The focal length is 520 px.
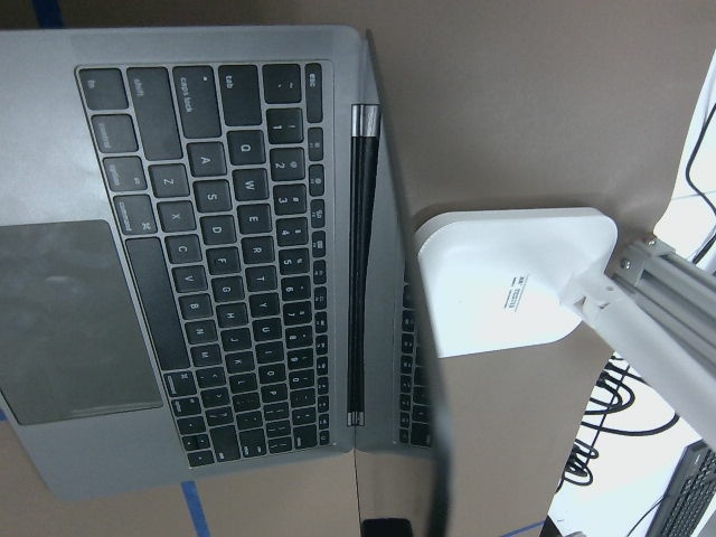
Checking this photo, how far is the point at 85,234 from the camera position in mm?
223

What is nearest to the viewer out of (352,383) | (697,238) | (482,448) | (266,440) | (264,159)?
(264,159)

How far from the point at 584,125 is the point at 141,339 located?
0.978ft

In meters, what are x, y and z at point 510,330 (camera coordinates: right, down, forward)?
(0.121, 0.048, 0.412)

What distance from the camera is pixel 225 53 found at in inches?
7.86

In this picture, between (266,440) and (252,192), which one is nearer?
(252,192)

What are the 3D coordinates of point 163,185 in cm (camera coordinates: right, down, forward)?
(-8.2, -3.6, 22.0)

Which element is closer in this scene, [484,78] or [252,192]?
[252,192]

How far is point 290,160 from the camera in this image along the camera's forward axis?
0.228 metres

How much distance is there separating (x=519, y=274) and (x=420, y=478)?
26.7 centimetres

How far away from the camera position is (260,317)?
0.269m

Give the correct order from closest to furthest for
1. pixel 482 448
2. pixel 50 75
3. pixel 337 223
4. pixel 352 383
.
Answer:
pixel 50 75 → pixel 337 223 → pixel 352 383 → pixel 482 448

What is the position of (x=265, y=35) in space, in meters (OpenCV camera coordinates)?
(-0.035, -0.091, 0.200)

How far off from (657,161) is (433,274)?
0.604ft

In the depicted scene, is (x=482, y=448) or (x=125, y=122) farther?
(x=482, y=448)

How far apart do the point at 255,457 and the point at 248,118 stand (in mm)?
214

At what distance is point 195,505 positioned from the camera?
42.2cm

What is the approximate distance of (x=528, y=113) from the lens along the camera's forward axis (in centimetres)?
32.3

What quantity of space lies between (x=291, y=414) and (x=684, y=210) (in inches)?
14.00

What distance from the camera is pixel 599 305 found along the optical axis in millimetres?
365

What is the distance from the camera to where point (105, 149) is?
0.679ft

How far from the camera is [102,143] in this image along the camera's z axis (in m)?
0.206

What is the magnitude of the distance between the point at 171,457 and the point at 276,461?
2.56 inches
